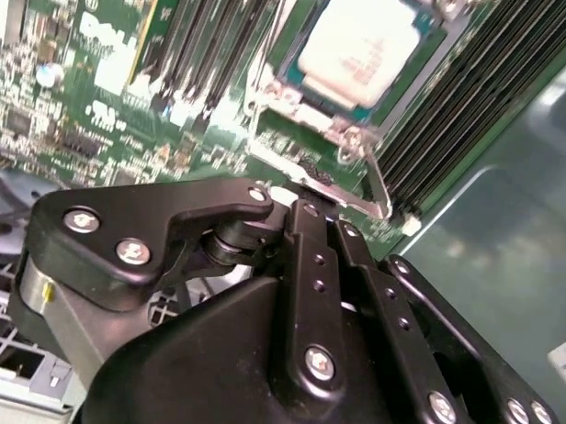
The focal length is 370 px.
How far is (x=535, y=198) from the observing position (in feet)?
0.523

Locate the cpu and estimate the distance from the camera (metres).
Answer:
(363, 44), 0.159 metres

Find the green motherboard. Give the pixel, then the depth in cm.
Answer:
(97, 95), 17.8 cm

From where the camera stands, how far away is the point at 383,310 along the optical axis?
0.279 feet

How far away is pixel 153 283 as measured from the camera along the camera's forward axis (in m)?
0.070

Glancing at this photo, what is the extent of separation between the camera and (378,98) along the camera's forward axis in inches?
6.79

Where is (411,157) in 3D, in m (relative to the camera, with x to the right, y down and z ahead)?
(0.068, -0.029, 0.193)

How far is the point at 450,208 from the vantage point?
204 mm

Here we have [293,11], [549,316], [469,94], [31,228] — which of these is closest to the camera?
[31,228]

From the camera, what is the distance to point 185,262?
10.2cm

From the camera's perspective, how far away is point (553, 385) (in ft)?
0.402

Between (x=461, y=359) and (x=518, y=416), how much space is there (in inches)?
0.74

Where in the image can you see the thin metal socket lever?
[377,182]

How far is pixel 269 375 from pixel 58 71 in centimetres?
17.8

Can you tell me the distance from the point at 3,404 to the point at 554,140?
0.970ft

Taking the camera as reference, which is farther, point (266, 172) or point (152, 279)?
point (266, 172)

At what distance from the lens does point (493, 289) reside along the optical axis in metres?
0.158

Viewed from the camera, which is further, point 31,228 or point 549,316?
point 549,316

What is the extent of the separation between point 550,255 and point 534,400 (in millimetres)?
79

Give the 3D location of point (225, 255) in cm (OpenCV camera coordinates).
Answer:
(-1.8, 1.4, 11.3)
